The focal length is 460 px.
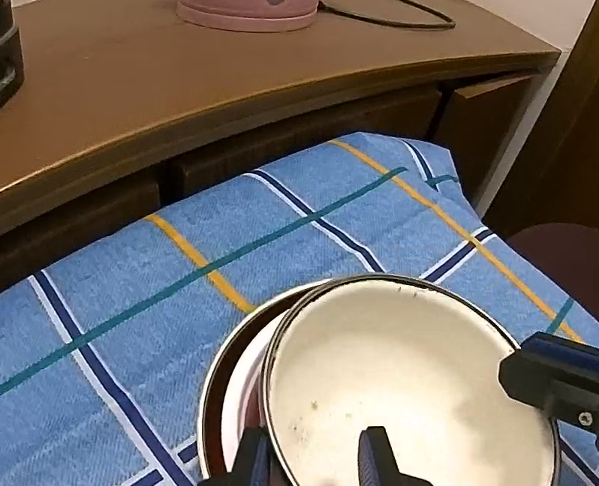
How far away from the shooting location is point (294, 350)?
148 millimetres

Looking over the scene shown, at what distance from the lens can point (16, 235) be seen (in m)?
0.24

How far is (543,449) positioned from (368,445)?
7.7 cm

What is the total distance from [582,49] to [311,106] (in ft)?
1.92

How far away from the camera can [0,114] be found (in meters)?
0.26

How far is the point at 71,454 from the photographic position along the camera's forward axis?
0.17 metres

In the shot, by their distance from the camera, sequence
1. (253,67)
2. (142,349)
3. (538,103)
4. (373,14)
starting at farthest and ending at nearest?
(538,103) > (373,14) > (253,67) > (142,349)

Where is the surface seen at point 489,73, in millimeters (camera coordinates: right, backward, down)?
(256, -574, -244)

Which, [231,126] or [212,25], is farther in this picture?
[212,25]

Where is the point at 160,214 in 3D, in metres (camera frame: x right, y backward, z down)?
(-0.087, -0.282, -0.019)

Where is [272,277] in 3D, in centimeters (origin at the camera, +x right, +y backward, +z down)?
(-1.5, -25.3, 1.9)

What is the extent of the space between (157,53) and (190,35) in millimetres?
50

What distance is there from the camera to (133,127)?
0.856ft

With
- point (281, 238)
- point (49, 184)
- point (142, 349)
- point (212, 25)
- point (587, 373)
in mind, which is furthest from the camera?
point (212, 25)

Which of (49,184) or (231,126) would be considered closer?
(49,184)

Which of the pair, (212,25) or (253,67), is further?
(212,25)

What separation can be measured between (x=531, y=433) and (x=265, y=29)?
1.293 ft

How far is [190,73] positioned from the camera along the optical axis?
0.32m

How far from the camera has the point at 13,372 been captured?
18.6 cm

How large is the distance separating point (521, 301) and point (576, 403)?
169mm

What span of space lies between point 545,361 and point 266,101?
0.826ft

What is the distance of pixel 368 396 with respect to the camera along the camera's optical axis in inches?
6.40

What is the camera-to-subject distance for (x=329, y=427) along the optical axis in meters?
0.15
